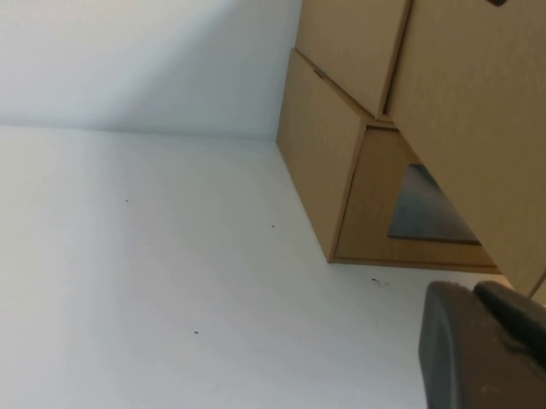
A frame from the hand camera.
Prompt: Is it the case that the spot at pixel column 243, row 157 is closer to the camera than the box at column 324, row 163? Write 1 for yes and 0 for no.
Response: 0

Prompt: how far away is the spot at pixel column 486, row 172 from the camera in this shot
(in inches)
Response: 11.2 inches

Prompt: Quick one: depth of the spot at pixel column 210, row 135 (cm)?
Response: 67.3 centimetres

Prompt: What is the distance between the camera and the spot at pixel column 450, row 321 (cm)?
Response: 9.5 centimetres

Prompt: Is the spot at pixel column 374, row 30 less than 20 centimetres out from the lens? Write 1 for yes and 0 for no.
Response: 0

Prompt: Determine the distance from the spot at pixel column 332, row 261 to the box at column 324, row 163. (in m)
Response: 0.095 metres

